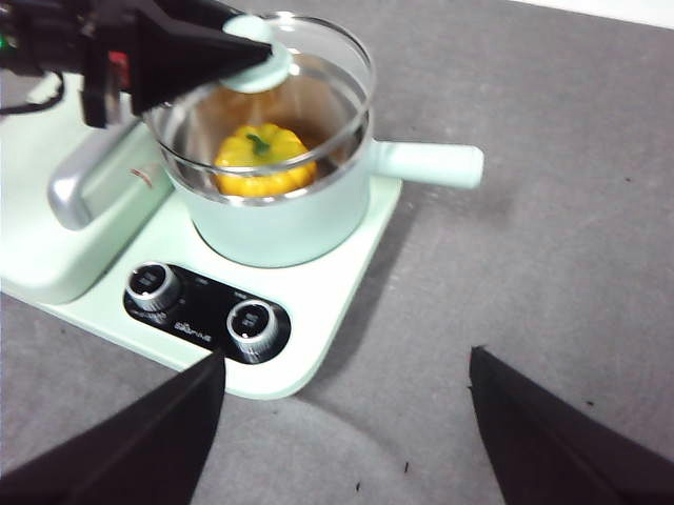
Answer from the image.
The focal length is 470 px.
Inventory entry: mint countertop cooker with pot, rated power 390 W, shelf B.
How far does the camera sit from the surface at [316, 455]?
0.348 m

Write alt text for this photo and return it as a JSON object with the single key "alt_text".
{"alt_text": "A dark gripper at the pale knob on top of a mint-coloured pot with a yellow pumpkin-like item inside, on a two-knob cooker"}

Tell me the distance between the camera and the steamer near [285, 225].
0.330 m

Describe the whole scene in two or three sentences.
A pale mint countertop cooker with two control knobs sits on a grey surface, holding a pot with a clear upper section and a yellow pumpkin-like item inside. A dark gripper reaches in from the upper left to the pale knob on top of the pot. Two dark, blurry gripper fingers show at the bottom edge of the view.

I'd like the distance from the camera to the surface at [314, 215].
0.331 m

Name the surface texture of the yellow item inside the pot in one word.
Ribbed

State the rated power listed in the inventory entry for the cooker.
390 W

